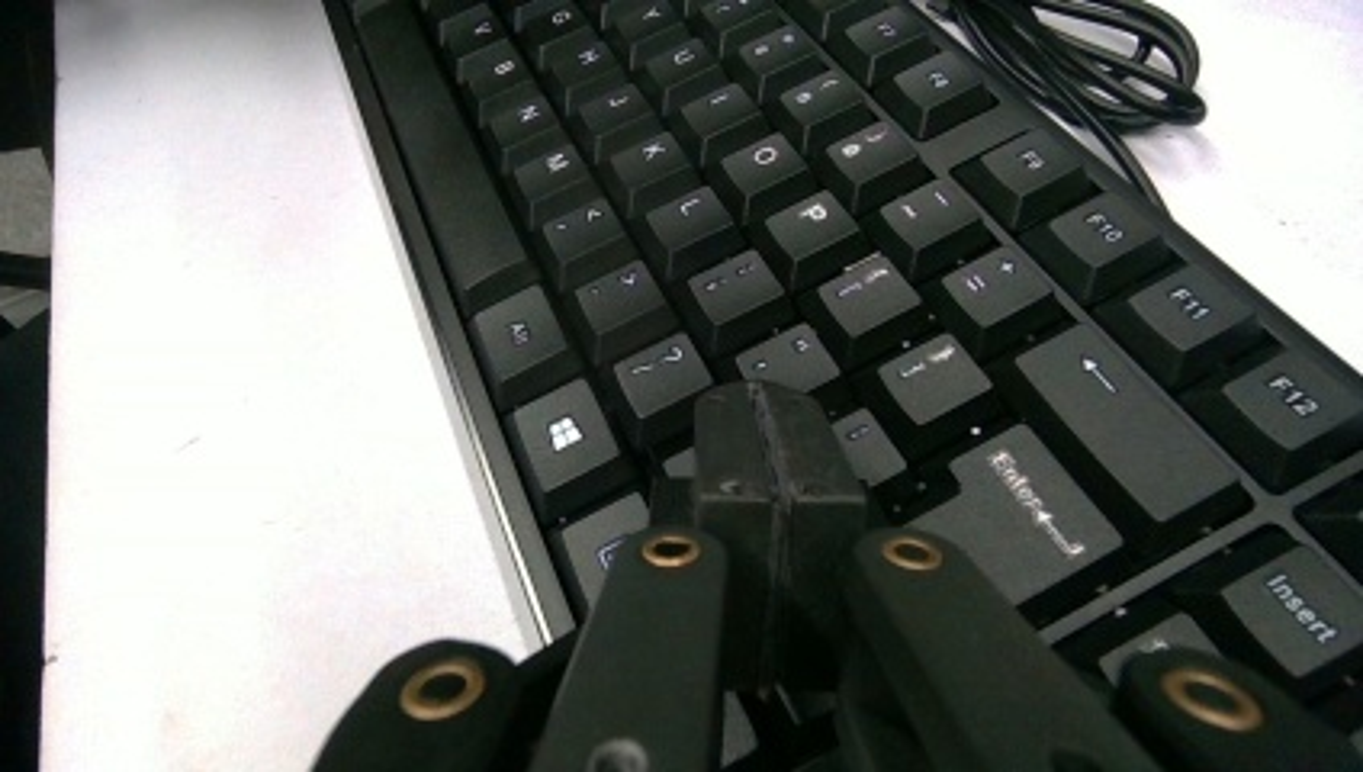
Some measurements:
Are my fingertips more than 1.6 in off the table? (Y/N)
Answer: N
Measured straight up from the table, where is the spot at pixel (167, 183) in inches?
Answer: Its height is 0.0 in.
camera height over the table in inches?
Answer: The camera is at 4.8 in.
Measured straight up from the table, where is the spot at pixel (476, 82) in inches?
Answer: Its height is 0.7 in.
